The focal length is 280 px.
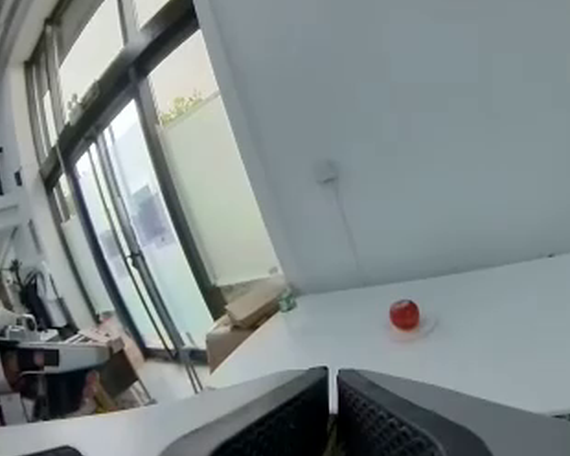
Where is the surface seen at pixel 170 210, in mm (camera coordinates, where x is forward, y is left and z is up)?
(1881, 789, 119)

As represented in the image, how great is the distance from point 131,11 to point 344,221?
7.519 ft

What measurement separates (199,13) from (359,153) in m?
1.042

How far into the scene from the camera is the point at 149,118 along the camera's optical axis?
182.0cm

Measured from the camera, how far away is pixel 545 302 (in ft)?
1.461

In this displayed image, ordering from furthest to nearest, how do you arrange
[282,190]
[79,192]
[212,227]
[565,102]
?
[79,192], [212,227], [282,190], [565,102]

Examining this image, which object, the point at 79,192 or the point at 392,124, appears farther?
the point at 79,192

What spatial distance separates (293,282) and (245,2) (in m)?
1.277

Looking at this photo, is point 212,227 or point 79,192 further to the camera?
point 79,192

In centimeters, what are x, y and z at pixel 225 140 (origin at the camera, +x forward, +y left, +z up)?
(158.4, 35.3, 50.3)

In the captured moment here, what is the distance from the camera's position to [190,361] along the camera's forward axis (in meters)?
1.186

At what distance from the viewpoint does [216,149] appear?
164.1cm

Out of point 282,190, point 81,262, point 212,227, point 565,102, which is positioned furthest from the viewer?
point 81,262

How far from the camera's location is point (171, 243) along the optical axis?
202.1cm

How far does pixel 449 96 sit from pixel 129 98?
214.6 centimetres

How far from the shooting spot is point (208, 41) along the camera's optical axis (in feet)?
3.796

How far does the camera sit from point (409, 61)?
0.808 metres

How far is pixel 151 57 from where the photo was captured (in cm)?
172.3

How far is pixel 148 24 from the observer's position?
1.597 metres

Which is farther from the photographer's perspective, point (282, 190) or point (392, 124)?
point (282, 190)

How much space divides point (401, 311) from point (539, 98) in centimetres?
82.3

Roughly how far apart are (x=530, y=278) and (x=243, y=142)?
1159 mm

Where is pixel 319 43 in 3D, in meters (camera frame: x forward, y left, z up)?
(0.945, -0.110, 0.708)
